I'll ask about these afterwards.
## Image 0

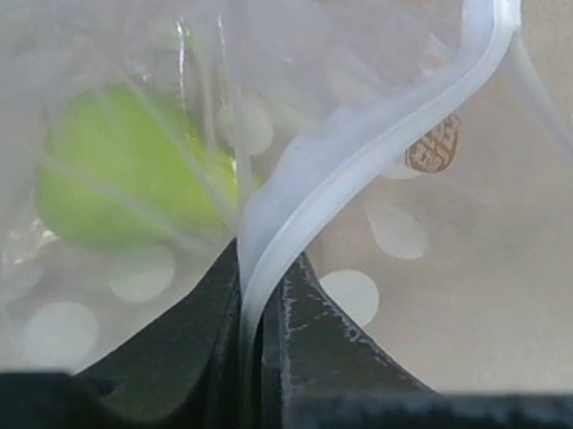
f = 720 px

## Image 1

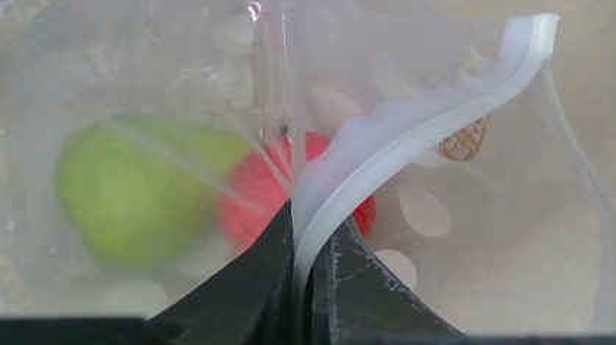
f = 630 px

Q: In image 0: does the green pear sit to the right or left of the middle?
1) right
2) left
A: 2) left
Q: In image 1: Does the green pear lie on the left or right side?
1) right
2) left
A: 2) left
